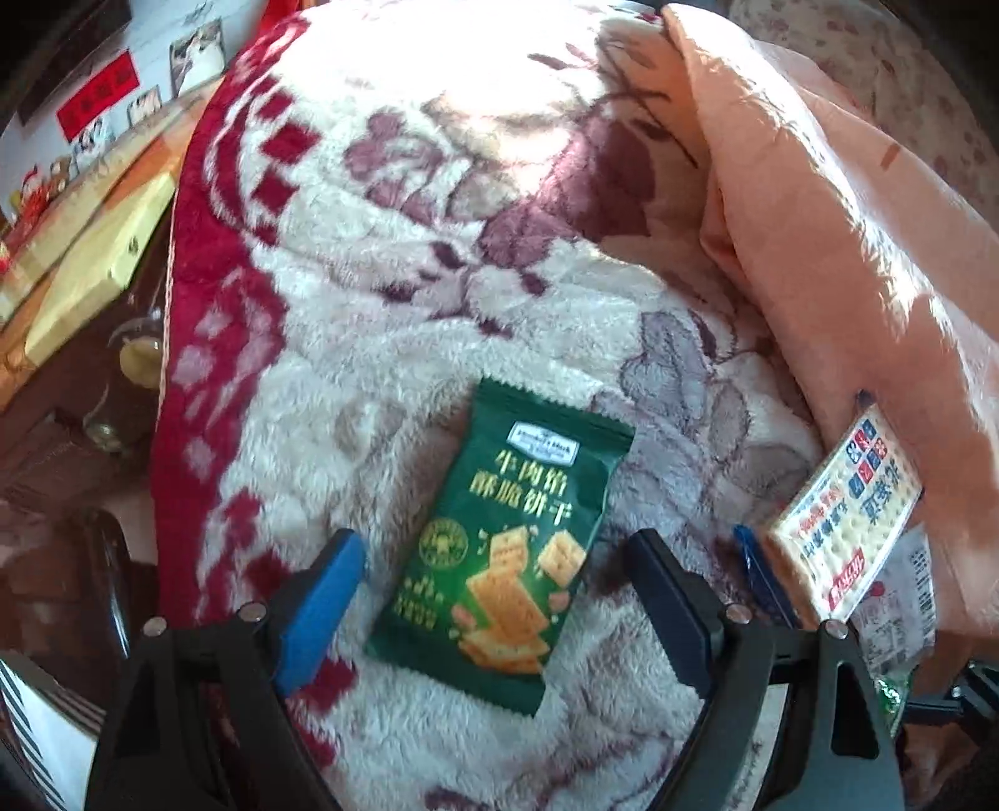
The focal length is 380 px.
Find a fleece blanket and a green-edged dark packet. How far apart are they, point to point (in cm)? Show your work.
Fleece blanket: at (577, 204), depth ≈ 18.3 cm
Green-edged dark packet: at (476, 609), depth ≈ 9.7 cm
Offset in the image plane ≈ 18.2 cm
Depth offset = 18.3 - 9.7 = 8.6 cm
Distance = sqrt(offset in the image plane^2 + depth offset^2) = sqrt(18.2^2 + 8.6^2) = 20.1 cm
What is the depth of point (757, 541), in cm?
10.7
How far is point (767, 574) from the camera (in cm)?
10.3
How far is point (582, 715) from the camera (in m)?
0.092
